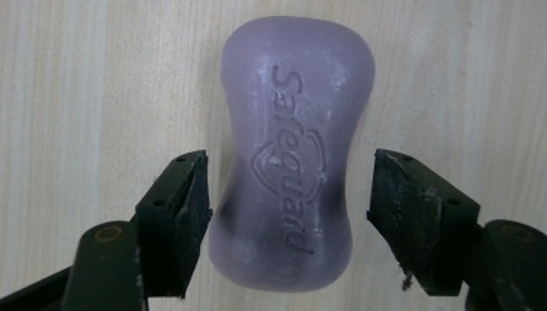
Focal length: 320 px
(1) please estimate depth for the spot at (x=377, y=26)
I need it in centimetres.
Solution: ~12.6 cm
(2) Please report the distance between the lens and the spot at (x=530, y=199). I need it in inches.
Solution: ~5.5 in
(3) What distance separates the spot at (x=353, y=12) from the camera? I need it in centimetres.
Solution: ~12.5 cm
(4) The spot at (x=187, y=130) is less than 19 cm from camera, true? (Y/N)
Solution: Y
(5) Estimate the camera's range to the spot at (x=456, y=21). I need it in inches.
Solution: ~5.1 in
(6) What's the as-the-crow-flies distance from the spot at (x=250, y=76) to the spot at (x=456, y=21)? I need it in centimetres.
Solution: ~9.2 cm
